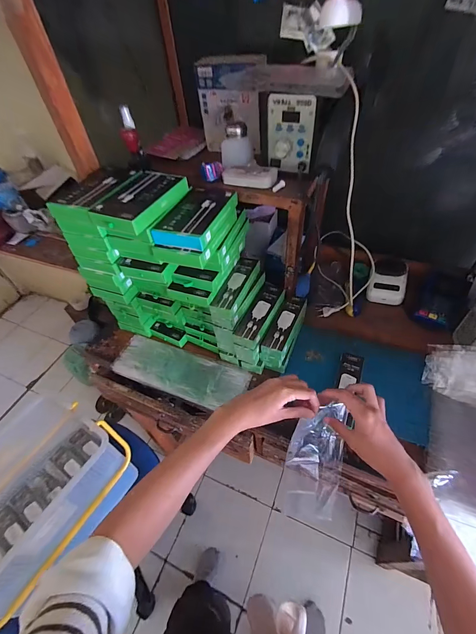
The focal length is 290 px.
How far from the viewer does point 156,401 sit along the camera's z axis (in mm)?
611

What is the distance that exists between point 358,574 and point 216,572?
47.5 centimetres

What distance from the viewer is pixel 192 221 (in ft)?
1.55

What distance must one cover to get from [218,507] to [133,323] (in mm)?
838

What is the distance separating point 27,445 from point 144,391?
0.29 metres

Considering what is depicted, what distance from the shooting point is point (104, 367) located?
2.266 feet

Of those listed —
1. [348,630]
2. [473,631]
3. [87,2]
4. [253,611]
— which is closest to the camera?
[473,631]

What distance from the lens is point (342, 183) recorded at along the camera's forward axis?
0.76m

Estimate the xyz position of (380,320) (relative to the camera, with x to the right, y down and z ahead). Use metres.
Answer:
(0.328, 0.008, 0.664)

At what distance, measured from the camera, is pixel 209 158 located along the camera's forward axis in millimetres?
650

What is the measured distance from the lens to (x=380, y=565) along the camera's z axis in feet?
3.17

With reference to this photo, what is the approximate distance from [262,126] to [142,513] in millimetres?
621

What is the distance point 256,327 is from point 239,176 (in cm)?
28.0

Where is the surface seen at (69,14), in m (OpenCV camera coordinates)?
(-0.361, -0.648, 0.620)

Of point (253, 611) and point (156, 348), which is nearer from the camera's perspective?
point (253, 611)

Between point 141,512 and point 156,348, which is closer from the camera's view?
point 141,512

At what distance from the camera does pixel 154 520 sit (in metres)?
0.33

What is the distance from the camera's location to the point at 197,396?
1.924ft

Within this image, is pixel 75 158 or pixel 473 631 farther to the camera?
pixel 75 158

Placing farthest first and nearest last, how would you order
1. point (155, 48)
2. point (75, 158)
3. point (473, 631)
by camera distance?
point (155, 48), point (75, 158), point (473, 631)

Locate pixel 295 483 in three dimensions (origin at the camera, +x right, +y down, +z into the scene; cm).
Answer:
(22.4, 64.7, 112.1)

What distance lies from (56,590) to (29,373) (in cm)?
156.3

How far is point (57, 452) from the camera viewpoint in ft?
2.45
